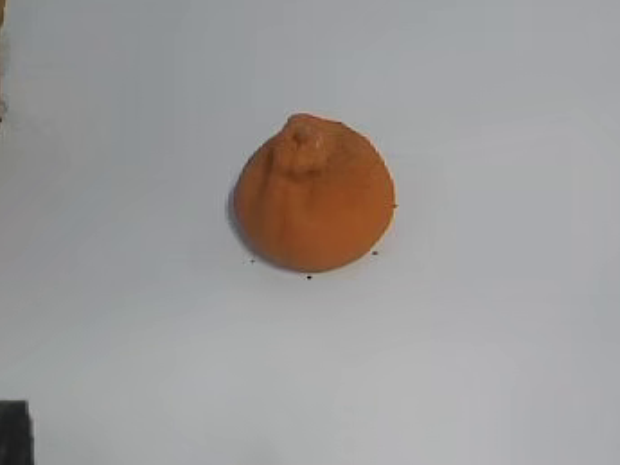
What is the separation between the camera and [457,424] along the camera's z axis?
40.1cm

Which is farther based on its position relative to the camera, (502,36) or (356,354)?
(502,36)

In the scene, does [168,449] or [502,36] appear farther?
[502,36]

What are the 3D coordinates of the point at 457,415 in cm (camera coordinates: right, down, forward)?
(6.5, 8.1, 40.4)

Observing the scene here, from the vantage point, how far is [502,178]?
19.98 inches

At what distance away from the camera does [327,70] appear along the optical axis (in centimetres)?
58.8

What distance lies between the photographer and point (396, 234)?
483 mm

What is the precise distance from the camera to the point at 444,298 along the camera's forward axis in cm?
45.1

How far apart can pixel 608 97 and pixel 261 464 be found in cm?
31.3

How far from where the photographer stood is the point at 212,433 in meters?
0.406

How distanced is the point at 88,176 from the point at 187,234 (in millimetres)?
78

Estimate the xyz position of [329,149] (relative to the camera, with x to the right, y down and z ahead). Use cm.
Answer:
(1.0, -4.1, 45.3)

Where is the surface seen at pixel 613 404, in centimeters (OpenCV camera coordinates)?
(13.4, 7.6, 40.3)

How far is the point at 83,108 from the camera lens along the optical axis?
1.883ft

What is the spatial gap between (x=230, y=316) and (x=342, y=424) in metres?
0.083

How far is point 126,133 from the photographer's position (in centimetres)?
55.5

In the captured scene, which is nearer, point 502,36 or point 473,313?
point 473,313

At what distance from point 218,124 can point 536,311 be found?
0.226 meters

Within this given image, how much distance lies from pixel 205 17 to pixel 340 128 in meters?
0.214

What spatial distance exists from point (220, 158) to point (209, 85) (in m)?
0.072

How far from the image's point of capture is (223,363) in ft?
1.419
